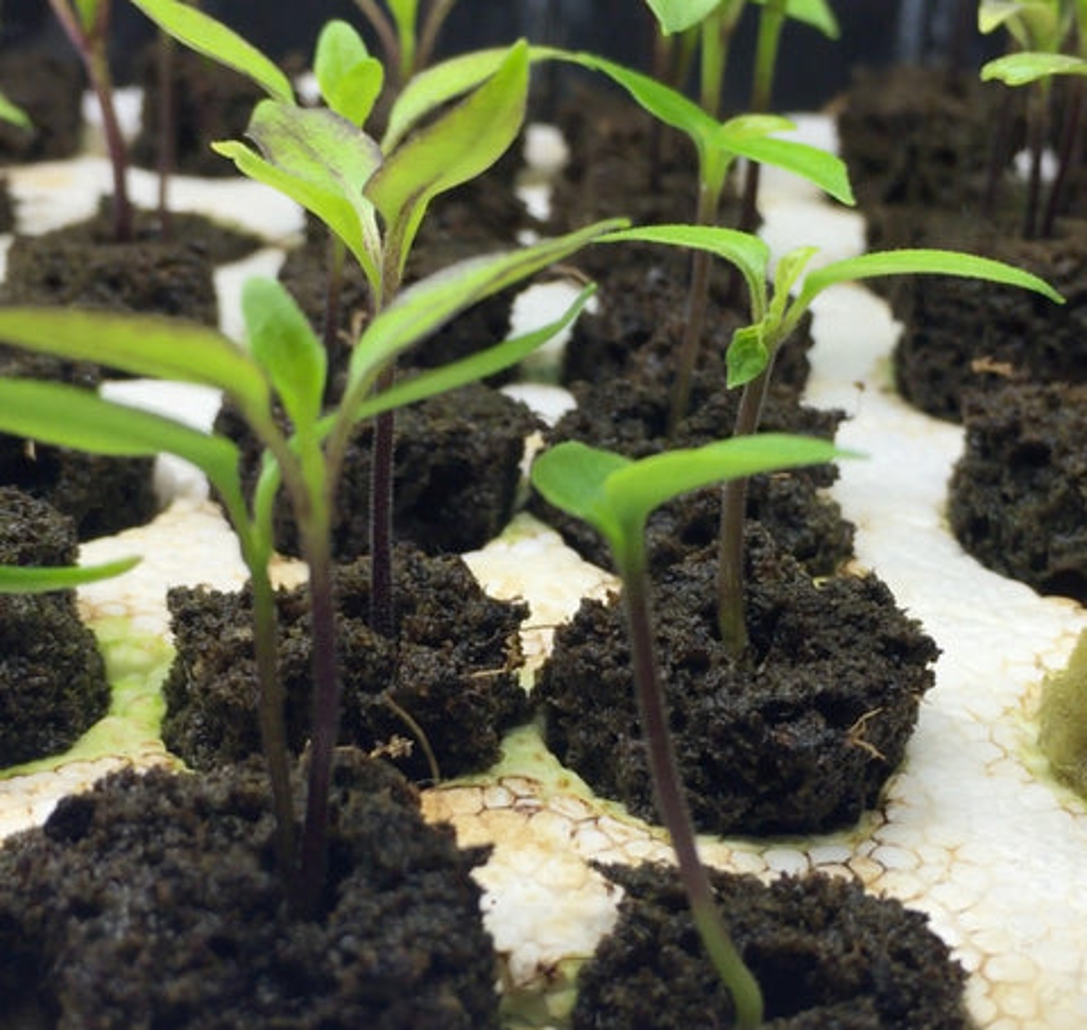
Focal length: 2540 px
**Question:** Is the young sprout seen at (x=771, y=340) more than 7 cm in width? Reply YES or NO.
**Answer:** NO.

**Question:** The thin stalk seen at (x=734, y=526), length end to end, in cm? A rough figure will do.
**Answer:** About 3 cm.

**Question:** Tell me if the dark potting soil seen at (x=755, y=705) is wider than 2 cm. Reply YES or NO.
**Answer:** YES.

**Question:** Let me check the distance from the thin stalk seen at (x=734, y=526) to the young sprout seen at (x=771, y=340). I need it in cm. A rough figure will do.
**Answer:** Best guess: 2 cm.

